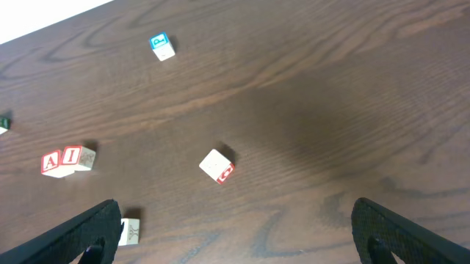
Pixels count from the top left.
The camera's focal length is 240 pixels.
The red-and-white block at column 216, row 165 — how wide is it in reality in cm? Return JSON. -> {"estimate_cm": 3.9}
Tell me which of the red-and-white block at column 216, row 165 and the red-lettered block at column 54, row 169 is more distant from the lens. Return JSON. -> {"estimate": "red-lettered block"}
